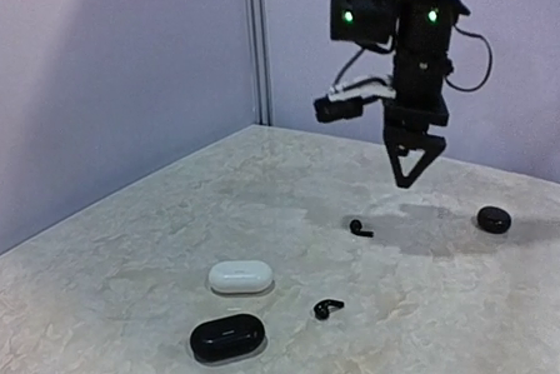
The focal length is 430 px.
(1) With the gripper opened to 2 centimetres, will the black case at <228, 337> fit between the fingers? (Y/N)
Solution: N
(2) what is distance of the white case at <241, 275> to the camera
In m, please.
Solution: 0.437 metres
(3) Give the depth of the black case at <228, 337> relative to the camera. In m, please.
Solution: 0.360 metres
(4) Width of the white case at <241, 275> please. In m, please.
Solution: 0.037 metres
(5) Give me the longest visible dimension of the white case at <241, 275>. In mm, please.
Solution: 69 millimetres
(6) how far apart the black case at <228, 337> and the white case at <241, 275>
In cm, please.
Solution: 9.0 centimetres
